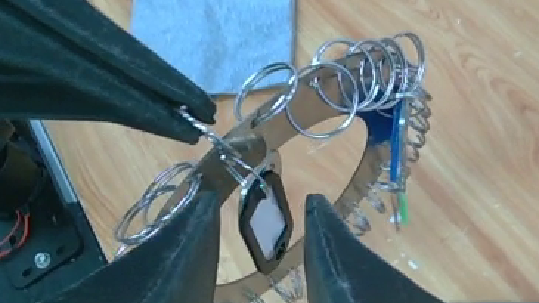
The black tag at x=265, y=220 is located 2.2cm from the end effector's fingertips.
